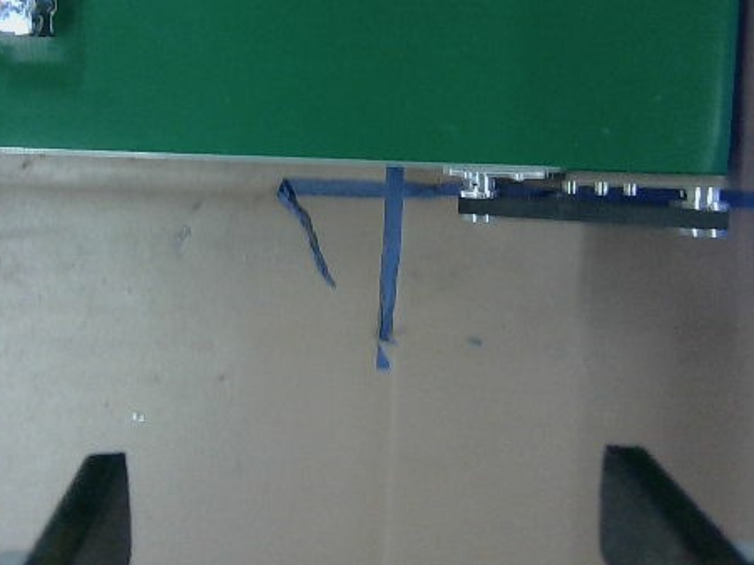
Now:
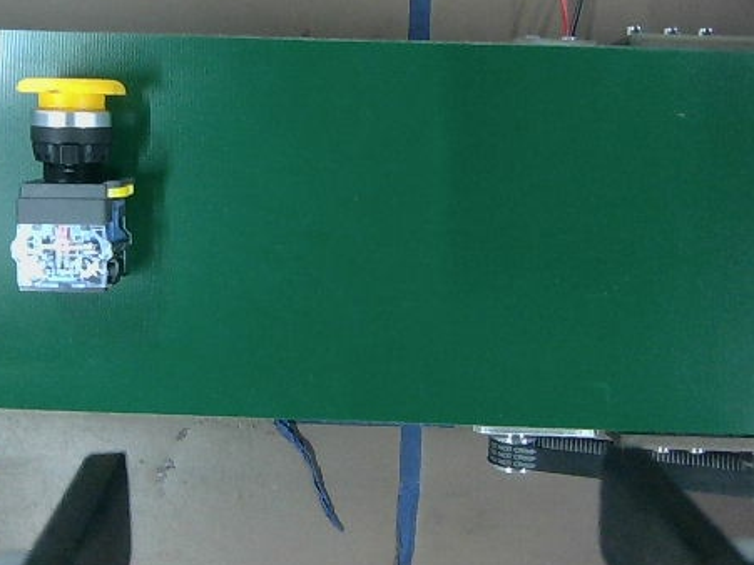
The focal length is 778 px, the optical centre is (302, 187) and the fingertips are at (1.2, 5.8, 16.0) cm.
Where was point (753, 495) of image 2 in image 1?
[676, 225]
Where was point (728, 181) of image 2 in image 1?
out of view
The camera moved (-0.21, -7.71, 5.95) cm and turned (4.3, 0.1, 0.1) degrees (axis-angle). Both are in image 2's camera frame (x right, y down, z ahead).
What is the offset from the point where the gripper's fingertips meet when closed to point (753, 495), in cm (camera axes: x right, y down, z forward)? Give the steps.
Match in image 1: (676, 225)
Lens distortion: small
With the camera's turn undone = (676, 225) rotated by (-4.3, -0.1, -0.1) degrees = (677, 283)
Parallax in y = 283 - 495 = -212 px
Pixels from centre = 283 - 187 = 96 px
Depth = (focal length · move down - pixels from centre · move ahead) / parallax = (778 · (-7.71) - 96 · 5.95) / (-212) = (-5998.38 - 571.2) / (-212) = -6569.58 / (-212) = 31.0 cm
Right of the camera ≈ 18.1 cm
Down from the camera ≈ 12.4 cm
From the fingertips = (right, down, depth) - fingertips = (18.1, 12.4, 31.0) - (1.2, 5.8, 16.0) = (16.9, 6.6, 15.0) cm
Between the fingers? no
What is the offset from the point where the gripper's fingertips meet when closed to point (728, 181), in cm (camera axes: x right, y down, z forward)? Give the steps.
Match in image 1: out of view, so can't triangulate
Estimated depth ≈ 30.7 cm
Right of the camera = (x - centre x) · depth / focal length = (728 - 302) · 30.7 / 778 = 16.8 cm
Down from the camera = (y - centre y) · depth / focal length = (181 - 187) · 30.7 / 778 = -0.2 cm
From the fingertips = (right, down, depth) - fingertips = (16.8, -0.2, 30.7) - (1.2, 5.8, 16.0) = (15.6, -6.0, 14.7) cm
Between the fingers? no
